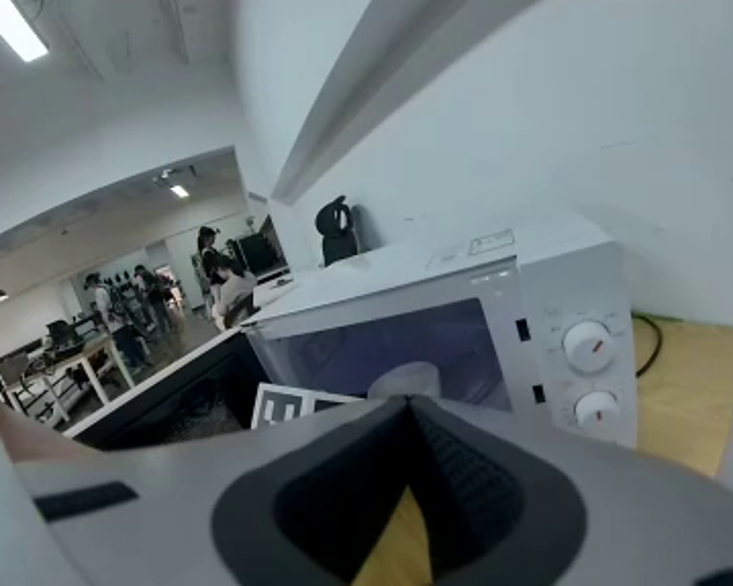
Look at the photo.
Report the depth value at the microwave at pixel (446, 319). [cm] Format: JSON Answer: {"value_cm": 61.0}
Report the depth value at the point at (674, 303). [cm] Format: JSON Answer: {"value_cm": 37.2}
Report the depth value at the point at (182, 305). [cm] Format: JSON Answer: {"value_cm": 485.1}
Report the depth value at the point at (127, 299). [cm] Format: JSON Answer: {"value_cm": 453.3}
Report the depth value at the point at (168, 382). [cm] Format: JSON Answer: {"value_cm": 32.3}
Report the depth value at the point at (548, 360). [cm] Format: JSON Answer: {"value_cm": 24.1}
